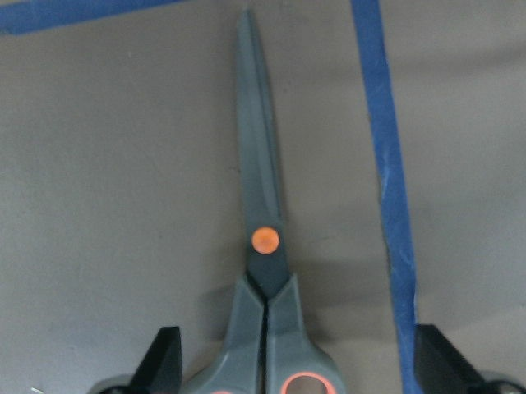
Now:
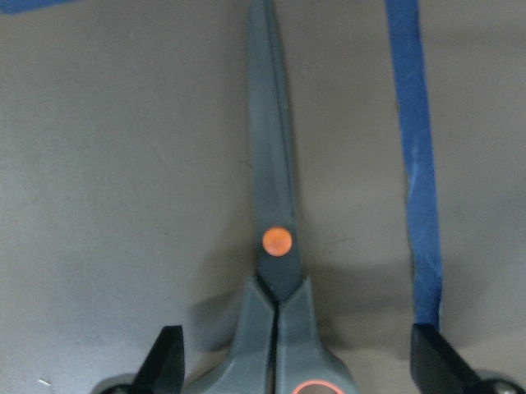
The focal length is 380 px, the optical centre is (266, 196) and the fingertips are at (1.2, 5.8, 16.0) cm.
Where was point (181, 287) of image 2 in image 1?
[175, 288]
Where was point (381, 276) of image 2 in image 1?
[360, 270]
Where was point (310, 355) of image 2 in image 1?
[298, 348]
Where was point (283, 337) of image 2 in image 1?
[272, 331]
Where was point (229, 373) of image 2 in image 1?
[223, 368]
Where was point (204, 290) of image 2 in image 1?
[197, 288]
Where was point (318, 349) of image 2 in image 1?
[305, 342]
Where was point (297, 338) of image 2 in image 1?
[285, 332]
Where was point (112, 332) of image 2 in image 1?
[107, 336]
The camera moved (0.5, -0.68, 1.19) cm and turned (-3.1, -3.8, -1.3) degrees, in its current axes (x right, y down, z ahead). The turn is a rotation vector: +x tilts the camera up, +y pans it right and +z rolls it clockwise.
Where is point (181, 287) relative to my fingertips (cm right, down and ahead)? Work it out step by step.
In image 1: (175, 288)
Lens distortion: small
Corrected for the turn = (175, 288) rotated by (3.1, 3.8, 1.3) degrees = (200, 264)
Disparity in y = 264 - 287 = -23 px
Pixels from centre = 264 - 196 = 68 px
Depth = (focal length * move down - pixels from centre * move ahead) / disparity = (380 * (-0.68) - 68 * 1.19) / (-23) = (-258.4 - 80.92) / (-23) = -339.32 / (-23) = 14.8 cm
Right of the camera = (x - centre x) * depth / focal length = (181 - 266) * 14.8 / 380 = -3.3 cm
Down from the camera = (y - centre y) * depth / focal length = (287 - 196) * 14.8 / 380 = 3.5 cm
Offset = (right, down, depth) - fingertips = (-3.3, 3.5, 14.8) - (1.2, 5.8, 16.0) = (-4.5, -2.3, -1.2) cm
Between the fingers? no
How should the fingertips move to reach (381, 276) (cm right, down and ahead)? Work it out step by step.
In image 1: (360, 270)
Lens distortion: small
Corrected for the turn = (360, 270) rotated by (3.1, 3.8, 1.3) degrees = (385, 252)
Disparity in y = 252 - 276 = -24 px
Pixels from centre = 252 - 196 = 56 px
Depth = (focal length * move down - pixels from centre * move ahead) / disparity = (380 * (-0.68) - 56 * 1.19) / (-24) = (-258.4 - 66.64) / (-24) = -325.04 / (-24) = 13.5 cm
Right of the camera = (x - centre x) * depth / focal length = (381 - 266) * 13.5 / 380 = 4.1 cm
Down from the camera = (y - centre y) * depth / focal length = (276 - 196) * 13.5 / 380 = 2.8 cm
Offset = (right, down, depth) - fingertips = (4.1, 2.8, 13.5) - (1.2, 5.8, 16.0) = (2.9, -3.0, -2.5) cm
Between the fingers? no
